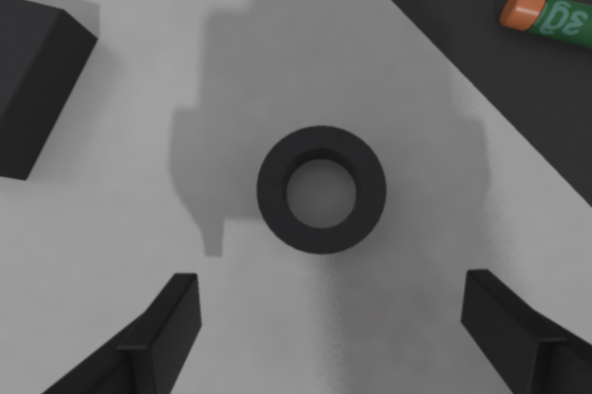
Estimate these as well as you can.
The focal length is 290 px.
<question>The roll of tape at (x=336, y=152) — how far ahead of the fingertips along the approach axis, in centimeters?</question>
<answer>2.8 centimeters</answer>
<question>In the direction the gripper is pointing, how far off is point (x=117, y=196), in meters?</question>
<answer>0.044 meters</answer>
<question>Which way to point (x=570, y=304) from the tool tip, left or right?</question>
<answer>Right</answer>
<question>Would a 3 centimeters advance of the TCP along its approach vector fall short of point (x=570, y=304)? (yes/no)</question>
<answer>No</answer>
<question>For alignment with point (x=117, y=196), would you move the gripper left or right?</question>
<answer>Left</answer>
